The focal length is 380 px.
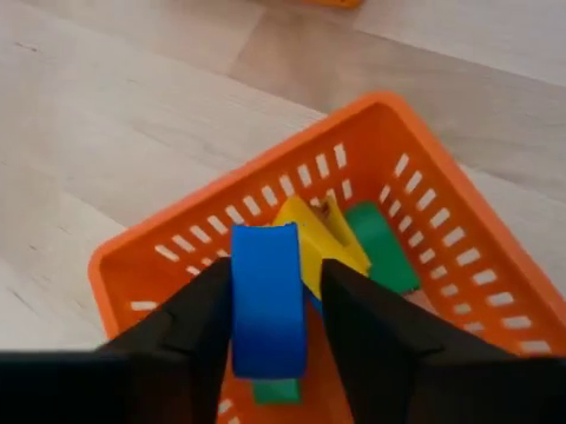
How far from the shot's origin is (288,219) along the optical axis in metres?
0.133

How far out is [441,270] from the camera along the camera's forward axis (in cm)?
14.7

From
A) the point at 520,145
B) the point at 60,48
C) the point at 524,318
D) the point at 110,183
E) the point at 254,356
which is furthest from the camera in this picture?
the point at 60,48

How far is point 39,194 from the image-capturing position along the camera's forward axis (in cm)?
19.5

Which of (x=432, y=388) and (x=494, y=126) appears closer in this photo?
(x=432, y=388)

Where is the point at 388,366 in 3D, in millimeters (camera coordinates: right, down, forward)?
(18, 27, 68)

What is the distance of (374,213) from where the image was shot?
0.144 metres

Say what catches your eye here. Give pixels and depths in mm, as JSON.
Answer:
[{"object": "blue stapler", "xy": [267, 299], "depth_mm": 86}]

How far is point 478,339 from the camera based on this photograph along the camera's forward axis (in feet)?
0.213

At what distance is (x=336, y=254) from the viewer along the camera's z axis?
0.126 m

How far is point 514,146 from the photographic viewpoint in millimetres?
166

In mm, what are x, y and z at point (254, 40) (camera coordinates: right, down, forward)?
(-16, -91, 201)

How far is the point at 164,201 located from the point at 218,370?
116 millimetres

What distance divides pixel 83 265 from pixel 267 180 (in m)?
0.115

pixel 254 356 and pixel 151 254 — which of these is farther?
pixel 151 254

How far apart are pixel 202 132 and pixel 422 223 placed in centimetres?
11.3

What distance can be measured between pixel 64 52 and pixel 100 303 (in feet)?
0.603

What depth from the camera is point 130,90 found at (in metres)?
0.205
